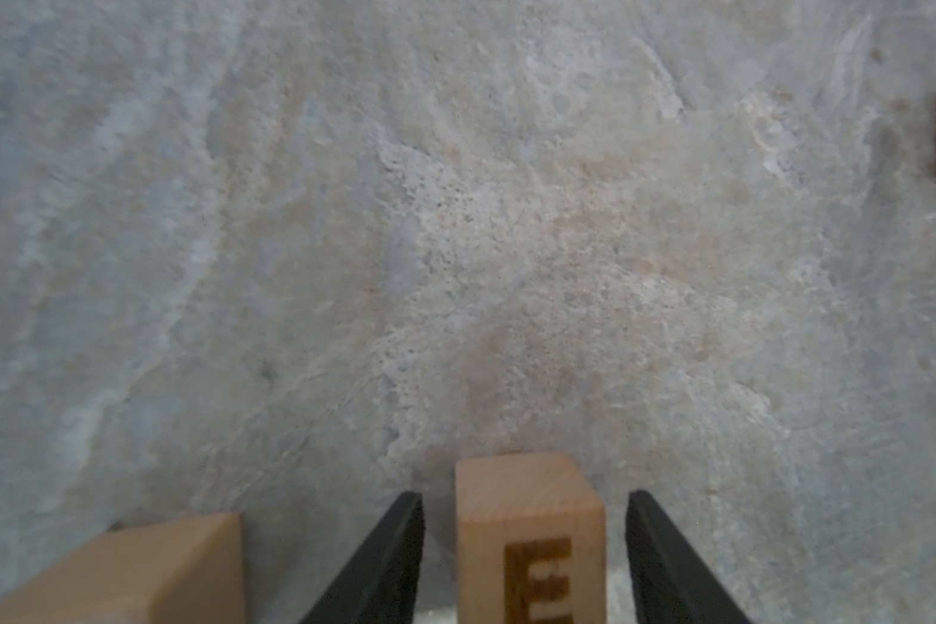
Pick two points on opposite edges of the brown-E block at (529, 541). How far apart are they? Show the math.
True span ~ 2.9 cm
Edge pixels: (457, 541), (605, 541)
Apparent span = 605 - 457 = 148 px
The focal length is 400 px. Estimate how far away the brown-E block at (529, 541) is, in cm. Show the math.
Depth = focal length * true span / apparent span = 400 * 2.9 / 148 = 7.8 cm
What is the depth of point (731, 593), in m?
0.118
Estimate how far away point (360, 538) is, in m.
0.100
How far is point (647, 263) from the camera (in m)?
0.117
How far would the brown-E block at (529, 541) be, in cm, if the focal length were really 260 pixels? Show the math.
Depth = focal length * true span / apparent span = 260 * 2.9 / 148 = 5.1 cm
